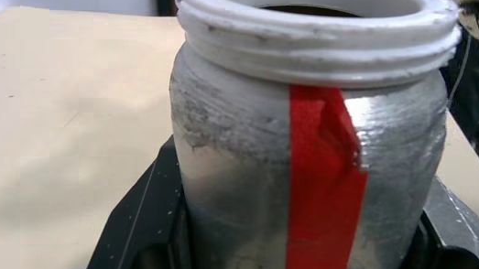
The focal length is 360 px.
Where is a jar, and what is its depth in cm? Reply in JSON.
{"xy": [247, 44], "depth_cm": 5.1}
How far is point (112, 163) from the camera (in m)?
0.32
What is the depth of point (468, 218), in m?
0.06
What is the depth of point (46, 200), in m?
0.28
